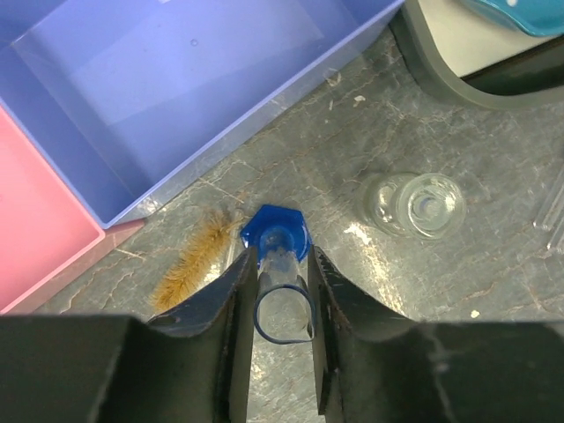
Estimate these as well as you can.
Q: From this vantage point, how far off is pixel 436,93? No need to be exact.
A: 26cm
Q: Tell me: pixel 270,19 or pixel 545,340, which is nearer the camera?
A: pixel 545,340
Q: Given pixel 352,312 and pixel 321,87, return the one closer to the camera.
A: pixel 352,312
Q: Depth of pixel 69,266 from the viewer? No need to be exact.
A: 20cm
